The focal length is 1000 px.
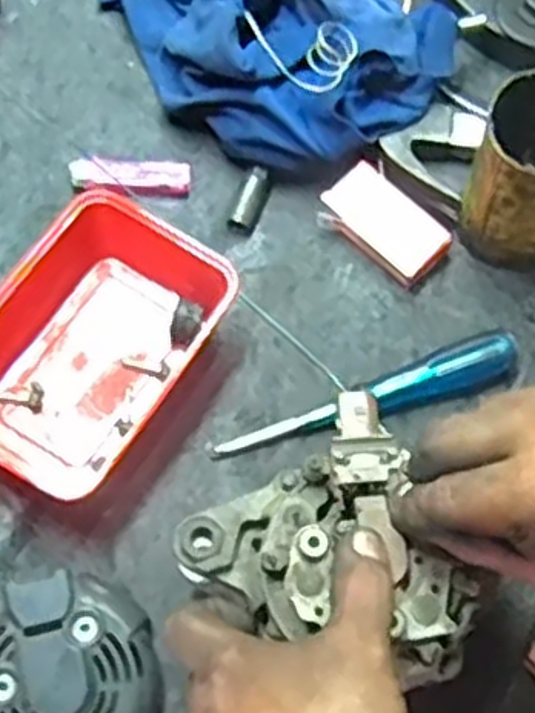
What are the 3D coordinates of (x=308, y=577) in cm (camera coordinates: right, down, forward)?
(1.9, 10.0, 45.1)

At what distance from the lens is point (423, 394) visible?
61.9cm

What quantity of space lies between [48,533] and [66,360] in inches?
4.25

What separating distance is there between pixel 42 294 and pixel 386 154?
9.59 inches

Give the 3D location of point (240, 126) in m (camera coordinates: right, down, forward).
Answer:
(-0.017, -0.151, 0.660)

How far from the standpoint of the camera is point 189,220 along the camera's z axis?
0.67 metres

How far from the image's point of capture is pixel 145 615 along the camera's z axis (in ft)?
1.85

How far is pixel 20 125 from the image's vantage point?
2.293 feet

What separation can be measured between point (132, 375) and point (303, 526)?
207 millimetres

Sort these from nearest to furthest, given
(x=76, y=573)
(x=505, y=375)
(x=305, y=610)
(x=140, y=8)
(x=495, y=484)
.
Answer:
(x=495, y=484) → (x=305, y=610) → (x=76, y=573) → (x=505, y=375) → (x=140, y=8)

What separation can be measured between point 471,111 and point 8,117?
323 millimetres

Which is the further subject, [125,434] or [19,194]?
[19,194]

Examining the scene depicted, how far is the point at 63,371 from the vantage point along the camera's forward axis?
0.62 m

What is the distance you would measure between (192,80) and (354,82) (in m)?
0.10

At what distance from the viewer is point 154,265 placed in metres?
0.64

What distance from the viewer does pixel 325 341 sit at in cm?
64.2

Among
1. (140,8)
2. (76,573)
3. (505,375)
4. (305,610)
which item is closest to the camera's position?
(305,610)

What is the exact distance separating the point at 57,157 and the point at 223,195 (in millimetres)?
117

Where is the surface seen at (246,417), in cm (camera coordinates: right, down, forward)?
(-1.3, 3.8, 62.2)

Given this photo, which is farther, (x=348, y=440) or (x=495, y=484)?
(x=348, y=440)

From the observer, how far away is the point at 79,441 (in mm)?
612

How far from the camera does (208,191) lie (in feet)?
2.24

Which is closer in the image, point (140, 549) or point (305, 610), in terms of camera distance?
point (305, 610)
